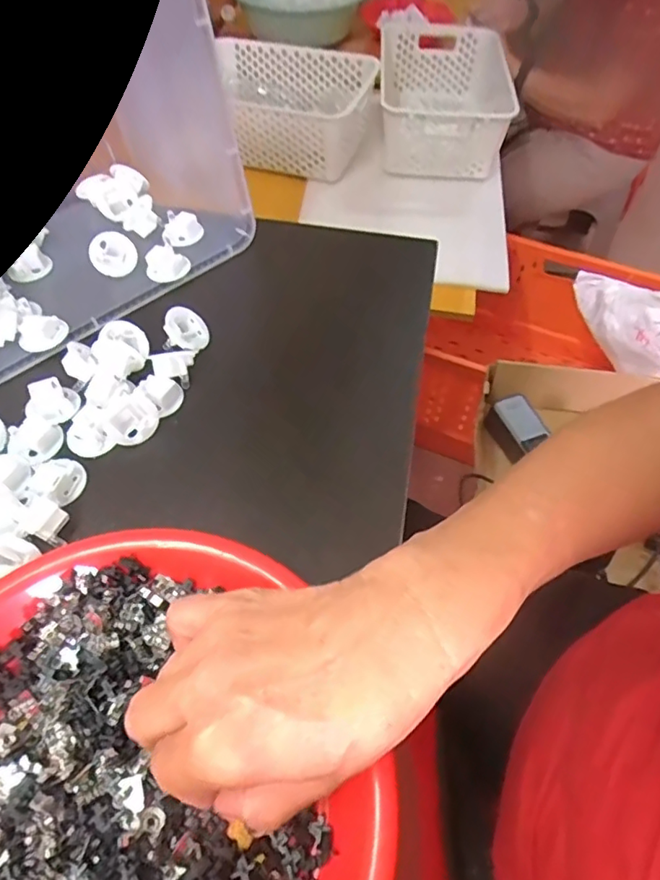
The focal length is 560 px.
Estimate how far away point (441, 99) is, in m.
0.942
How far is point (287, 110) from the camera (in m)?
0.889
